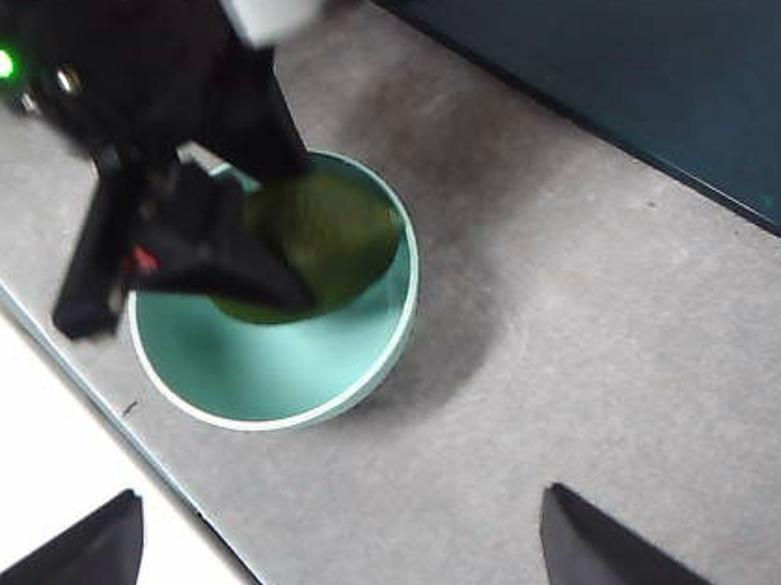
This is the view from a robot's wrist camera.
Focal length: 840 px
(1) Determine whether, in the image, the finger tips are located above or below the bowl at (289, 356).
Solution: The finger tips appear below the bowl at (289, 356) in the image.
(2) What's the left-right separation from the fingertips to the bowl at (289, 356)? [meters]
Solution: The left/right gap between the gripper fingers and the bowl at (289, 356) measures 0.02 m left.
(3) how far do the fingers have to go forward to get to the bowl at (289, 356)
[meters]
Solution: Looking down the gripper's axis, the fingertips are behind the bowl at (289, 356) by 0.23 m.
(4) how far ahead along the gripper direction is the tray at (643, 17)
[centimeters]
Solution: The axial distance from the jaws to the tray at (643, 17) is 30 cm.
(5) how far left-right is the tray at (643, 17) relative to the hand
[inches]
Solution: The off-center distance of the tray at (643, 17) from the gripper centerline is 5 in right.
